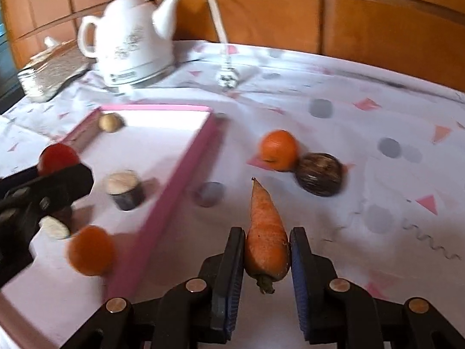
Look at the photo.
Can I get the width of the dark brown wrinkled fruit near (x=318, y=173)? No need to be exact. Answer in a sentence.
My estimate is 4 centimeters.
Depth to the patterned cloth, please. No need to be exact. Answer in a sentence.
The camera is 22 centimeters from the patterned cloth.
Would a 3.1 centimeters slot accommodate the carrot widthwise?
Yes
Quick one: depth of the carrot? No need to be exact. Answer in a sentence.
The depth is 10 centimeters.
